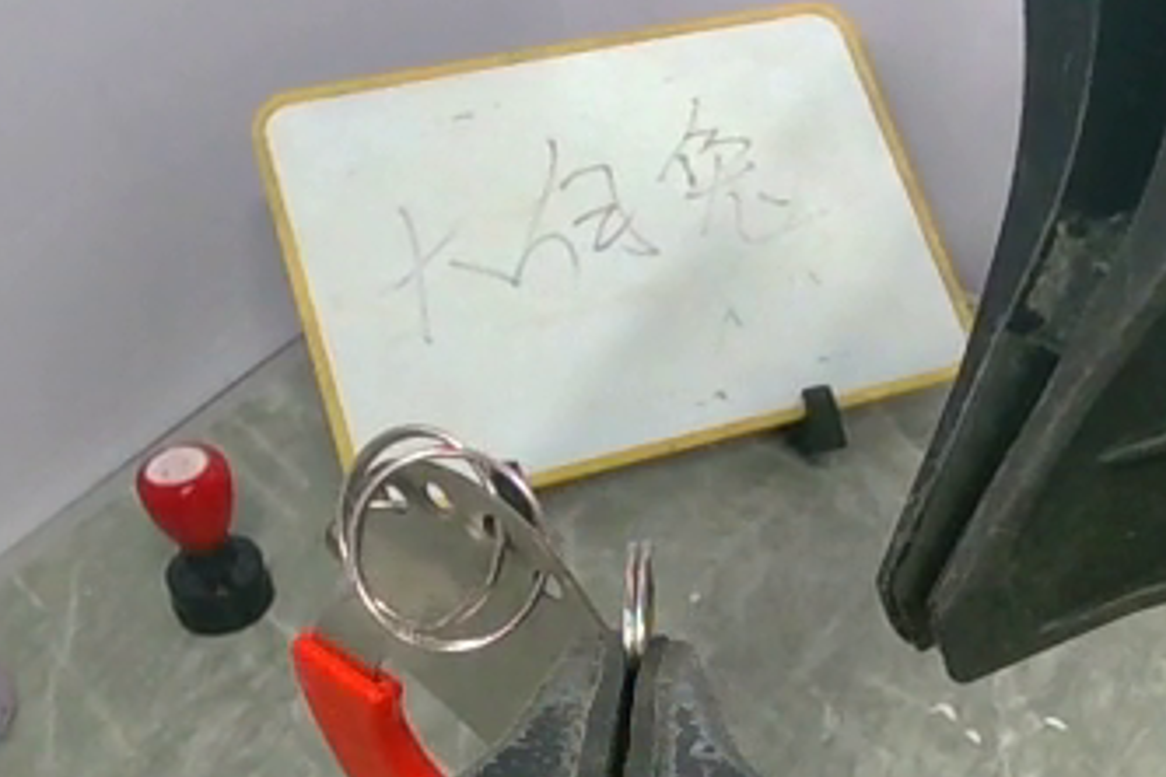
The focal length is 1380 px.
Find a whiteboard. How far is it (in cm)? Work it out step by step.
Position in the image: (579, 257)
Edge pixels: (303, 317), (904, 167)
Span in pixels = √((904 − 303)² + (317 − 167)²) = 619 px
Physical span ≈ 29.6 cm
Depth = focal length × physical span / span in pixels = 1380 × 29.6 / 619 = 66.0 cm
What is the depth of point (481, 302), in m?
0.61
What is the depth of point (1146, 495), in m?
0.20
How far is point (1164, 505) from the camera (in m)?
0.20
